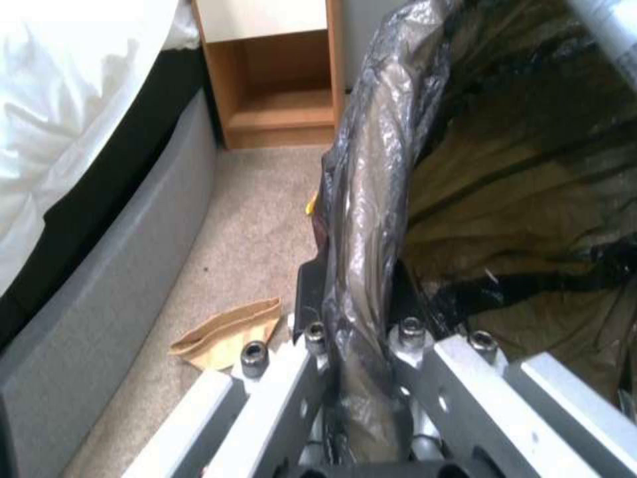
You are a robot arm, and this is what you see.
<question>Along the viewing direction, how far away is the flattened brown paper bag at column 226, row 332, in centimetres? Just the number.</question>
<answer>69.5</answer>
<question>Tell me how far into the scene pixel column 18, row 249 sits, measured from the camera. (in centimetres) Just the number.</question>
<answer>45.1</answer>
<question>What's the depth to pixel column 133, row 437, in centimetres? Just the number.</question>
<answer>58.5</answer>
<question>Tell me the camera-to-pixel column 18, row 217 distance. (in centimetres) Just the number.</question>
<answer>44.9</answer>
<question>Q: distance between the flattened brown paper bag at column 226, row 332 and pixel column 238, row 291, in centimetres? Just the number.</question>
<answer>10.0</answer>
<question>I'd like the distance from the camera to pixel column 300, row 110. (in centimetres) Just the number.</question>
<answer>118.9</answer>
